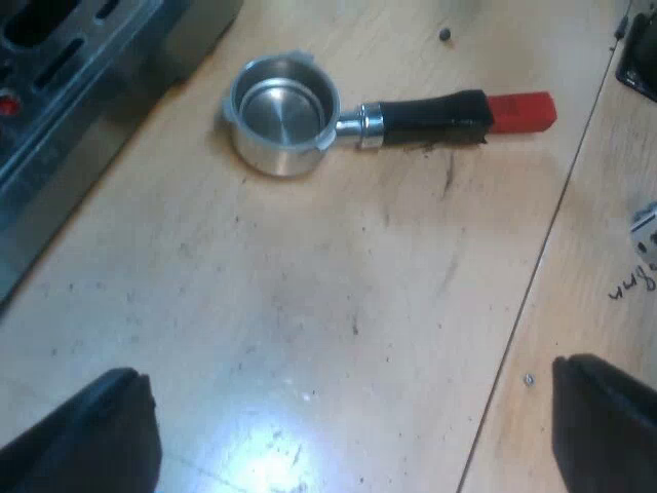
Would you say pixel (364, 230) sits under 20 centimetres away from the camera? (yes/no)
no
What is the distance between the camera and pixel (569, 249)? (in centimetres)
38.9 centimetres, roughly.
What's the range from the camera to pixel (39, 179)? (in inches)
It's roughly 10.6 inches from the lens.
